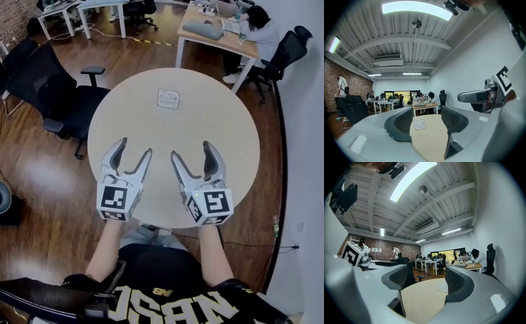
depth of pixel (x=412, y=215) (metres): 1.7
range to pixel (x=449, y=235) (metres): 3.4
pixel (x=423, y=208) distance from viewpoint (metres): 1.4
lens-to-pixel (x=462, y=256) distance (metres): 1.5
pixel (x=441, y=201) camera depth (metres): 1.4
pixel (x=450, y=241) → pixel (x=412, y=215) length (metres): 3.6
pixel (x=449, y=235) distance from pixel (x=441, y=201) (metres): 2.6
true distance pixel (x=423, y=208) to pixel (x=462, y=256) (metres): 2.2
